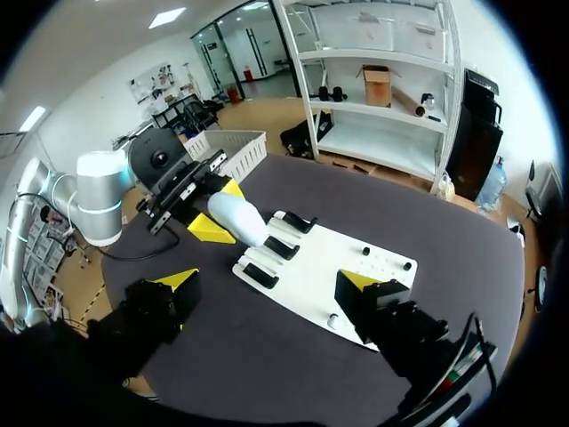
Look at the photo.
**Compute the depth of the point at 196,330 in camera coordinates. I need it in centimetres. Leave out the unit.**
26.8

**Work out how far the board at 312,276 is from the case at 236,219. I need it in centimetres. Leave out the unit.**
20.4

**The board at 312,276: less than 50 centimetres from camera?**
Yes

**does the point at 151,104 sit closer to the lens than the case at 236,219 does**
No

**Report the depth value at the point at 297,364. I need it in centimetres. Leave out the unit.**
20.2

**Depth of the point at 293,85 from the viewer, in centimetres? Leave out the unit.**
328.9

